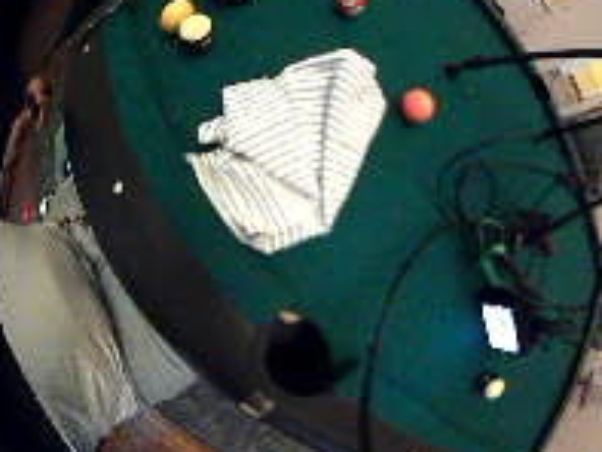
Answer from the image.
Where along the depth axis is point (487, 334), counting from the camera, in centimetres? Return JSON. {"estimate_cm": 37.3}
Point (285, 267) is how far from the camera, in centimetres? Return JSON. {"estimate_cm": 32.3}
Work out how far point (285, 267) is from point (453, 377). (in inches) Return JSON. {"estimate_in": 14.9}
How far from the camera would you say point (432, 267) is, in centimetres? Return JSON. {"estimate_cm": 36.1}
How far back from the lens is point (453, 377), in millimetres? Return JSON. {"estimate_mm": 357}
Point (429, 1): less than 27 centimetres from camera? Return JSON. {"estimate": false}
